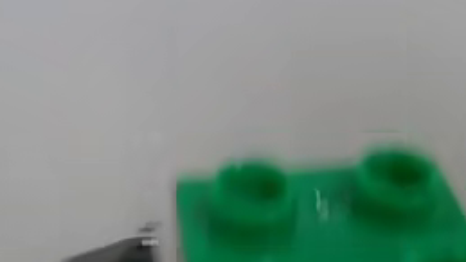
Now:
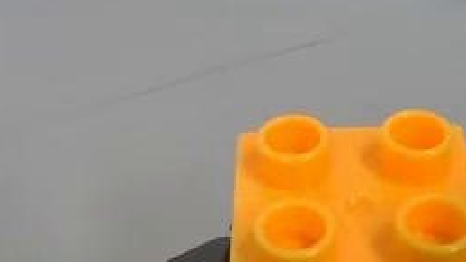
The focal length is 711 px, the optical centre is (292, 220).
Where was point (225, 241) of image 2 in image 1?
on the gripper
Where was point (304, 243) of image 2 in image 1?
moved
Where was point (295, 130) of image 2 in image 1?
moved
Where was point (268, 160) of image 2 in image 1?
moved
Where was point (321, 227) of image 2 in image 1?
moved
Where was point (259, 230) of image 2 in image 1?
moved
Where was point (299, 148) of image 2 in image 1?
moved
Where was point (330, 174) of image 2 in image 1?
moved
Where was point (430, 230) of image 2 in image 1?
moved
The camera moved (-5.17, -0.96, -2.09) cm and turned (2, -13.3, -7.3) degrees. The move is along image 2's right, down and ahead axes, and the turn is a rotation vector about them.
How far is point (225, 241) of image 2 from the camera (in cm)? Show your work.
Match in image 1: it moves with the camera, so can't triangulate
Estimated depth ≈ 8.9 cm
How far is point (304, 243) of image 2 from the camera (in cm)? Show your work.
Match in image 1: it moved, so can't triangulate
Estimated depth ≈ 8.4 cm
